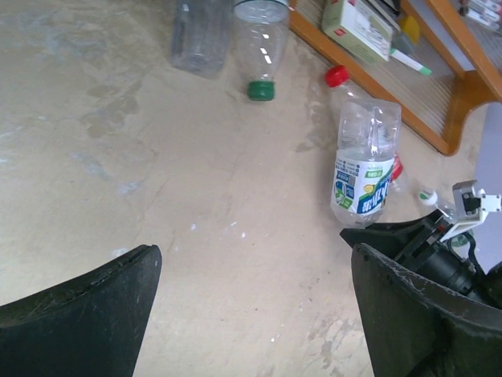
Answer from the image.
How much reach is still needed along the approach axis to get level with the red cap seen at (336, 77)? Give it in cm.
36.5

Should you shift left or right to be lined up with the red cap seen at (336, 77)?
right

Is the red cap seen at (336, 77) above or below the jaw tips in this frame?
above

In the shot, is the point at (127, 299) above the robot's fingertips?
no

